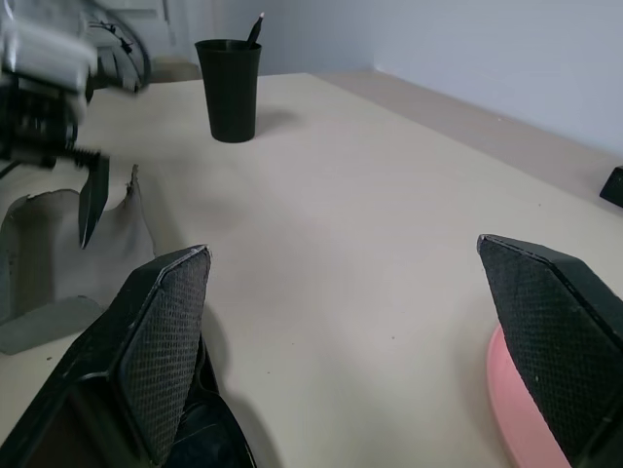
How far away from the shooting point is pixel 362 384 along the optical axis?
226mm

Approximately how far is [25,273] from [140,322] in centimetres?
27.5

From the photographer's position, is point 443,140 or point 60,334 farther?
point 443,140

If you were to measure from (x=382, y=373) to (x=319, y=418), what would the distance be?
0.160 ft

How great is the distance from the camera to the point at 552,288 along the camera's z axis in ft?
0.233

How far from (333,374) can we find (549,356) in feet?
0.568

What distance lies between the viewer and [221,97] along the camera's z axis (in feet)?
1.567

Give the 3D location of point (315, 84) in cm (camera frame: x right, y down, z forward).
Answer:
(1.3, -30.4, 79.5)

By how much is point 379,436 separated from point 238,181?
0.979 feet

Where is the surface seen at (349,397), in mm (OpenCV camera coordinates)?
(23, 95, 219)

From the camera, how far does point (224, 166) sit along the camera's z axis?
0.452 m

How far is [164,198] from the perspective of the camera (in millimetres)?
382

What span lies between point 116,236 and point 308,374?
0.206 metres

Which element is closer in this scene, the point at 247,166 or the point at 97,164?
the point at 97,164

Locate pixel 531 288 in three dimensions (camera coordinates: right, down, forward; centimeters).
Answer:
(4.5, 1.2, 7.8)

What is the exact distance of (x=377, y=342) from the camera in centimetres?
25.2

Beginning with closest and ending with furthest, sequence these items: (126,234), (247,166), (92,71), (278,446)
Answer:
(278,446)
(92,71)
(126,234)
(247,166)

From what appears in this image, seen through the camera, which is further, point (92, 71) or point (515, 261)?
point (92, 71)

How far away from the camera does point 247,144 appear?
511mm

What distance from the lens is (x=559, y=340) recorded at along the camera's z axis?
69 mm

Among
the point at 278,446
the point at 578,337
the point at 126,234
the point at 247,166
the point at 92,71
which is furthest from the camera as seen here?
the point at 247,166

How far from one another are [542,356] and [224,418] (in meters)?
0.154

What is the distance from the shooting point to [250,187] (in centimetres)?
41.4
